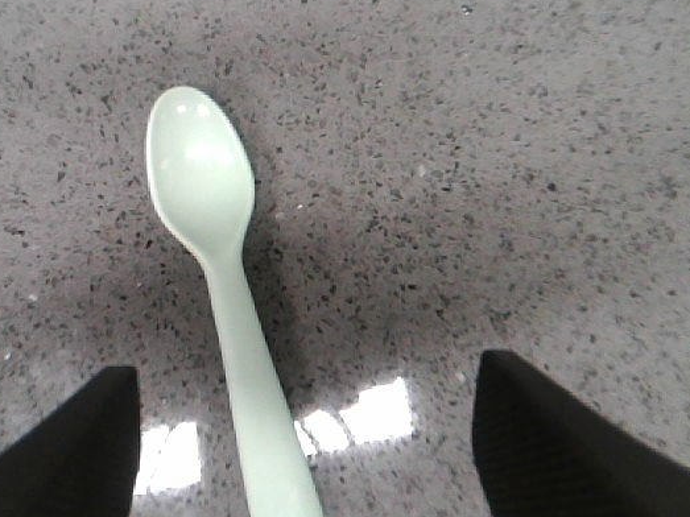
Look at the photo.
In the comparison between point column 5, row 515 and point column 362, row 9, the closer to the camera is point column 5, row 515.
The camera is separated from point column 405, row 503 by 0.217 metres.
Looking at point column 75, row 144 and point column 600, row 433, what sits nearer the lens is point column 600, row 433.
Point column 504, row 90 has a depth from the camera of 0.231 metres.
